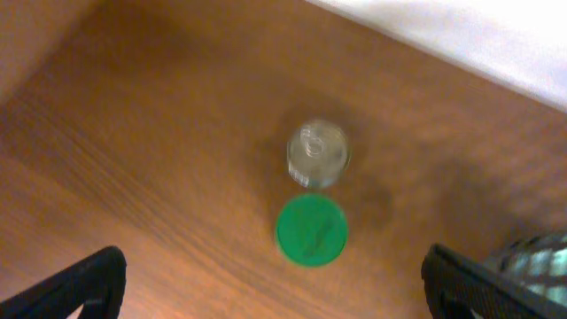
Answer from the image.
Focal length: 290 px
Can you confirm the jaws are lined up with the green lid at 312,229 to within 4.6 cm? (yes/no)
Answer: No.
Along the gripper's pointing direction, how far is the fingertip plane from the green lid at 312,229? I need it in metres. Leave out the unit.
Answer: 0.140
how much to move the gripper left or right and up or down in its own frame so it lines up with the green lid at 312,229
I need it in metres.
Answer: 0.026 to the right, 0.103 down
